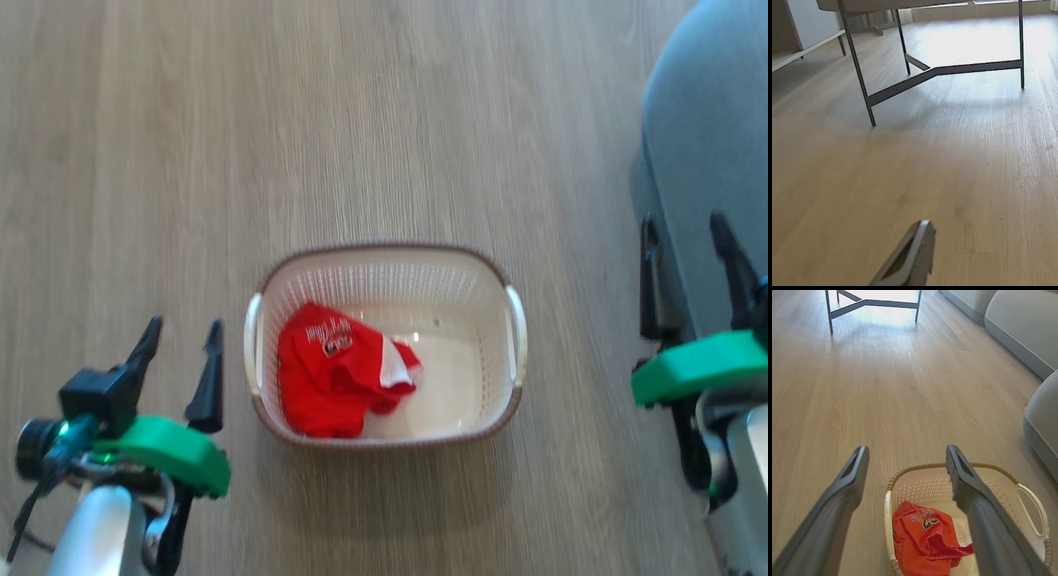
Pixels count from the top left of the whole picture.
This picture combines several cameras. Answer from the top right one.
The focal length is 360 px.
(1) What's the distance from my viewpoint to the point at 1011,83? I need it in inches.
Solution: approx. 64.5 inches
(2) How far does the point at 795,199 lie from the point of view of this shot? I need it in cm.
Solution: approx. 111.4 centimeters
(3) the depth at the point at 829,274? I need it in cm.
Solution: approx. 80.8 centimeters
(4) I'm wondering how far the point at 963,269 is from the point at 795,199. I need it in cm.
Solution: approx. 59.1 centimeters
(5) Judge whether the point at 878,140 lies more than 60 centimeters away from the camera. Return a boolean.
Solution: true
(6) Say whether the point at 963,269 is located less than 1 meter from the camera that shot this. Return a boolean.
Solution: true
